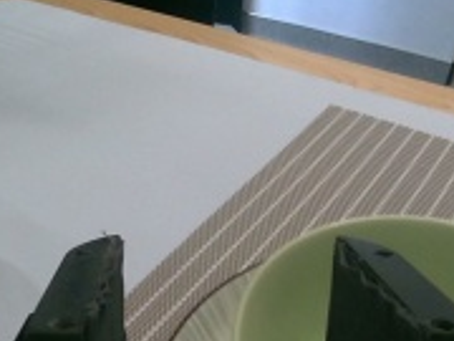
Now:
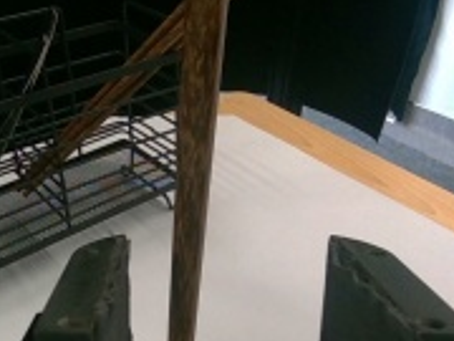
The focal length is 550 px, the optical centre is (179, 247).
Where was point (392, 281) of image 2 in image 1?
on the gripper
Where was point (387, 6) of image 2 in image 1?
out of view
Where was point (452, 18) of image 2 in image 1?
out of view
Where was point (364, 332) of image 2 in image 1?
on the gripper
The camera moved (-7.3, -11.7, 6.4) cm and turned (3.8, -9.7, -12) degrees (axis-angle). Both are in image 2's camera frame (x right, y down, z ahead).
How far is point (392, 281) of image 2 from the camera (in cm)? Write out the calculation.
In image 1: it moves with the camera, so can't triangulate
Depth ≈ 8.3 cm
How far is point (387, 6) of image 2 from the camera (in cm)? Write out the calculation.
In image 1: out of view, so can't triangulate
Depth ≈ 128.1 cm
